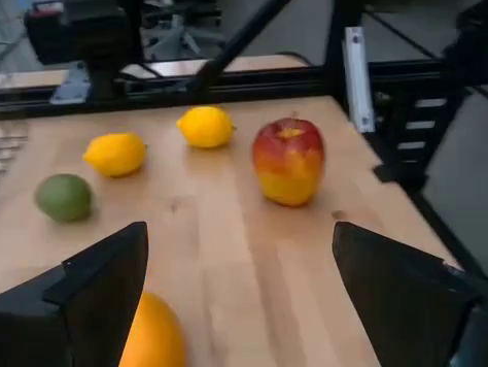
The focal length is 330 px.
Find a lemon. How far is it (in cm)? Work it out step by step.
Pixel: (205, 126)
Endpoints: (178, 127), (233, 127)
Apparent span = 233 − 178 = 55 px
Physical span ≈ 7.0 cm
Depth = focal length × physical span ÷ apparent span = 330 × 7.0 ÷ 55 = 42.0 cm
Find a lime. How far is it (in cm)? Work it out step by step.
Pixel: (63, 195)
Endpoints: (35, 198), (92, 198)
Apparent span = 92 − 35 = 57 px
Physical span ≈ 5.6 cm
Depth = focal length × physical span ÷ apparent span = 330 × 5.6 ÷ 57 = 32.4 cm
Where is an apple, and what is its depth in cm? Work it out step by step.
Pixel: (287, 145)
Endpoints: (288, 118), (288, 205)
Apparent span = 205 − 118 = 87 px
Physical span ≈ 8.8 cm
Depth = focal length × physical span ÷ apparent span = 330 × 8.8 ÷ 87 = 33.4 cm
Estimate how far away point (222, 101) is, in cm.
52.4
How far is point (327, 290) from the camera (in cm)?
28.4
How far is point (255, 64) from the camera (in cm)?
62.3
